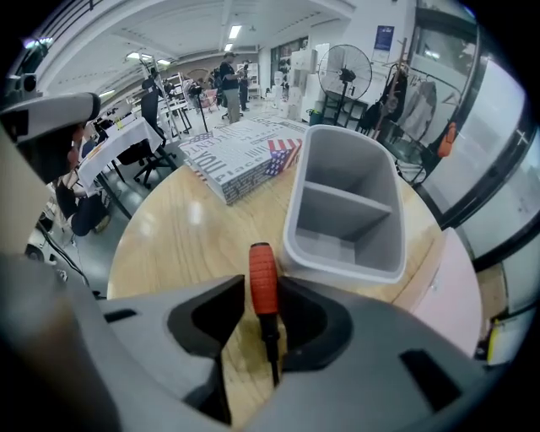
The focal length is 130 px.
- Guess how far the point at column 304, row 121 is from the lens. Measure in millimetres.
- Roughly 2451 mm.
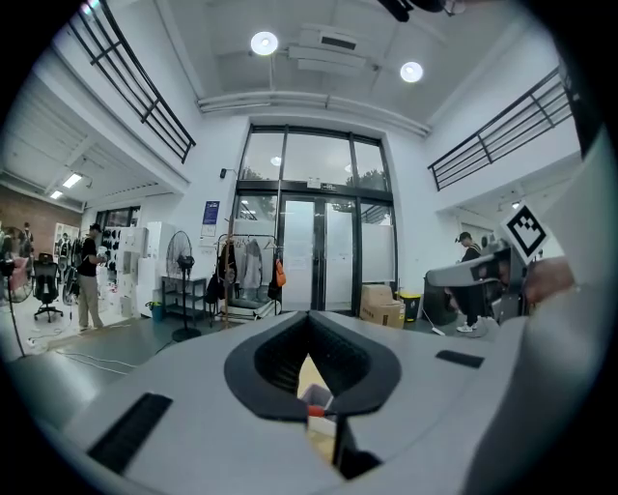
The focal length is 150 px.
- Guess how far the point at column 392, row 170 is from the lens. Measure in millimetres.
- Roughly 3058 mm.
